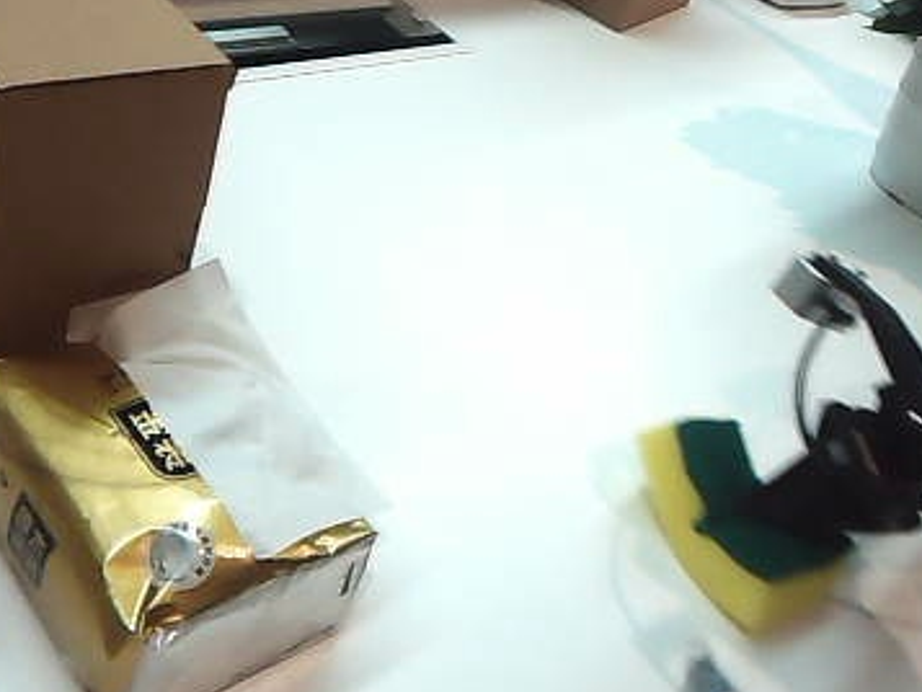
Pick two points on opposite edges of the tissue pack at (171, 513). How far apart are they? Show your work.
True span ≈ 13.8 cm
Edges: (74, 347), (261, 668)
Span in pixels = √((261 − 74)² + (668 − 347)²) = 371 px
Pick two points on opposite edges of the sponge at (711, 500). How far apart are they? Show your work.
True span ≈ 11.0 cm
Edges: (644, 432), (814, 605)
Span in pixels = √((814 − 644)² + (605 − 432)²) = 243 px
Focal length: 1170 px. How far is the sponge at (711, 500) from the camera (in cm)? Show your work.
Distance from the camera = focal length × true span ÷ span in pixels = 1170 × 11.0 ÷ 243 = 53.0 cm
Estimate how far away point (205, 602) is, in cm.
38.3
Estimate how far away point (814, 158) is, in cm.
99.3
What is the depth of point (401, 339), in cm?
61.8
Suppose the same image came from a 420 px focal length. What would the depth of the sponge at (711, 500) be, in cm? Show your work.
Distance from the camera = focal length × true span ÷ span in pixels = 420 × 11.0 ÷ 243 = 19.0 cm
